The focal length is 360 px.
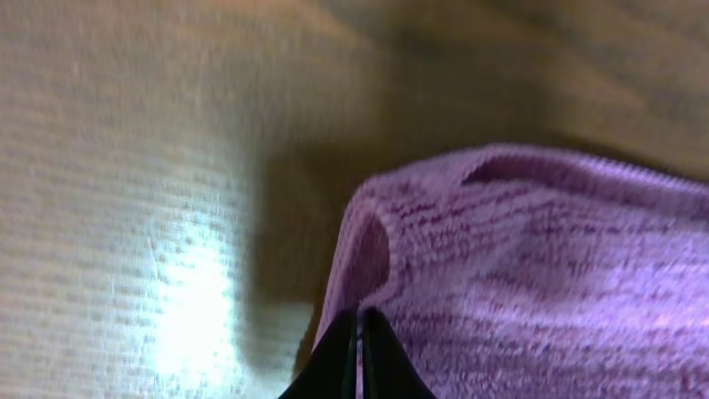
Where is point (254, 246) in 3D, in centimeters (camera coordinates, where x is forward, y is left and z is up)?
(10.0, 2.9, -1.3)

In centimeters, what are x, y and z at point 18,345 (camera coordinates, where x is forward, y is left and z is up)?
(9.8, 9.3, -4.0)

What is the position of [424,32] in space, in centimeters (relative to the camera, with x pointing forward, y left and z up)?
(9.5, -1.8, 4.4)

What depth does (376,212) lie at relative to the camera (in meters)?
0.091

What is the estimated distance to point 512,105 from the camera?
10.1cm

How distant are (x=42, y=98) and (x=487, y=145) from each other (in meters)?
0.116

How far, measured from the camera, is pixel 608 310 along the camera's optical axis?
105 mm

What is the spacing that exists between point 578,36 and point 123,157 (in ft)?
0.418

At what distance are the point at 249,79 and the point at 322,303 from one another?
65 mm

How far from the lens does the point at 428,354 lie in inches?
3.98

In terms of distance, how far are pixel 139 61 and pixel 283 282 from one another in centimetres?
6.8

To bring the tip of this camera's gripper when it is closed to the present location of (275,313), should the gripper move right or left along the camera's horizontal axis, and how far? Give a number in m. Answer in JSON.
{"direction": "left", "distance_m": 0.023}

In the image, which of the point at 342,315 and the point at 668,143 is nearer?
the point at 342,315

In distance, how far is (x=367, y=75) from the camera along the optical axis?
95 mm

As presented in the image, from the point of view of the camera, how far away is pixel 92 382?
4.00 inches

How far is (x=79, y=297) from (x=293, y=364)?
0.062m

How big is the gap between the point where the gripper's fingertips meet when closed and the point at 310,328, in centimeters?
1.7

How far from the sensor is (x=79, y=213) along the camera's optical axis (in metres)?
0.094

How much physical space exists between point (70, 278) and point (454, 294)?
0.341ft

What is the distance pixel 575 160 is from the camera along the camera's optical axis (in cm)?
10.1

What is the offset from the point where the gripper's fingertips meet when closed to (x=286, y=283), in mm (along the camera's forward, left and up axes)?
(7, 19, 10)

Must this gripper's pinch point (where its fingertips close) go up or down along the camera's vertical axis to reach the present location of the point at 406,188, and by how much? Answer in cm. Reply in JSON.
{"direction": "up", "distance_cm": 3.7}

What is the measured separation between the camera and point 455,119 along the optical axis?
10.0 cm
